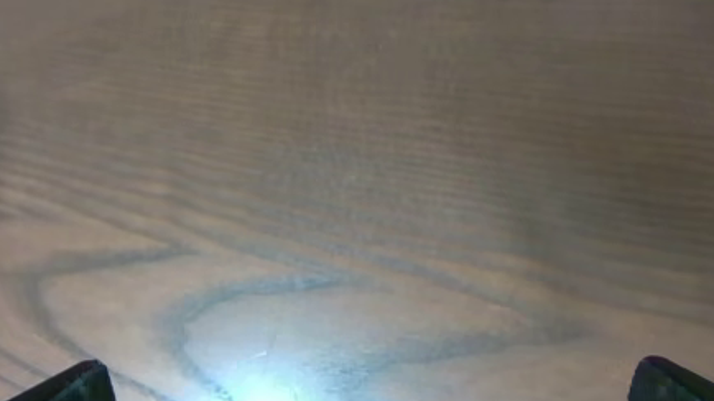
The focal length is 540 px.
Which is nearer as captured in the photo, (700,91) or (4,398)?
(700,91)

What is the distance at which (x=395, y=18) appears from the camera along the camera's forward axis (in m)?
0.277

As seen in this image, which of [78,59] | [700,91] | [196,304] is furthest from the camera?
[78,59]

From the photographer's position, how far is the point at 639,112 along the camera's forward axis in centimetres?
24.0

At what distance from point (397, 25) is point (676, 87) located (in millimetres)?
135

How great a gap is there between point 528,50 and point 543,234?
0.295ft

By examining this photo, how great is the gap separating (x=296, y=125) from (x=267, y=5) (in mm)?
73

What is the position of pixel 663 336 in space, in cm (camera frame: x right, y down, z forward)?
(12.9, 5.7, 22.1)

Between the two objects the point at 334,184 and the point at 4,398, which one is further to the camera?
the point at 4,398

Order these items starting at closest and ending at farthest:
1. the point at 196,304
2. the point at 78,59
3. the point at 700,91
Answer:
1. the point at 700,91
2. the point at 196,304
3. the point at 78,59

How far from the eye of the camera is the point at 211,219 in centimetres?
28.0

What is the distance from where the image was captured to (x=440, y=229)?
0.251 metres

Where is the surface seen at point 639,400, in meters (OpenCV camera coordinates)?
(0.049, 0.035, 0.091)

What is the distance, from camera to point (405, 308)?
9.77 inches

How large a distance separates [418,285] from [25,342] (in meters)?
0.218

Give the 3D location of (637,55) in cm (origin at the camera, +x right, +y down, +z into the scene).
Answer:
(13.0, -6.7, 24.5)

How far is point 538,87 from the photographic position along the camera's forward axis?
9.96 inches

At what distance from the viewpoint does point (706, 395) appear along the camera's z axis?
0.075 meters

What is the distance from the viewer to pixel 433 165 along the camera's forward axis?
0.258m

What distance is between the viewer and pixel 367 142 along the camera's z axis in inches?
10.54

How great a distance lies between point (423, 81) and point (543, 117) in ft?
0.199

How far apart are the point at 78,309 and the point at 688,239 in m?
0.303
